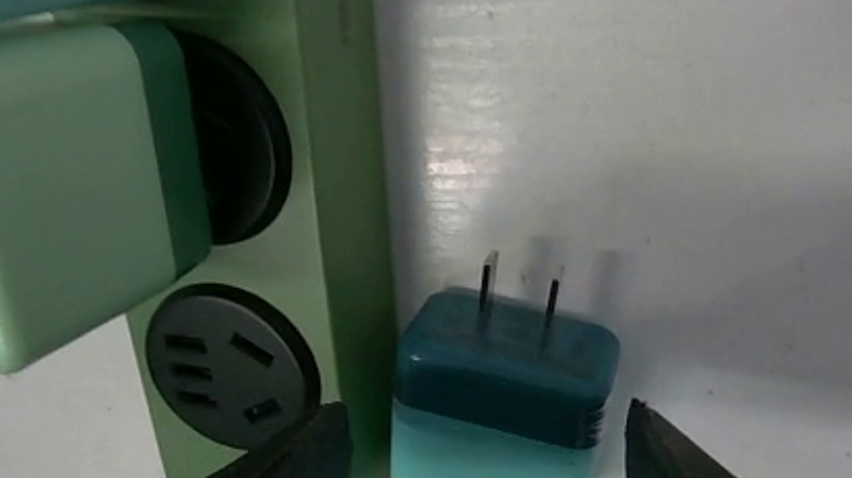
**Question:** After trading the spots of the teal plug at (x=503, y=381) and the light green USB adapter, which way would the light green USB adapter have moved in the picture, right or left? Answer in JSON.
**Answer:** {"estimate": "right"}

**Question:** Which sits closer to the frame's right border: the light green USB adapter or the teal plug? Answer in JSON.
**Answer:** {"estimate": "the teal plug"}

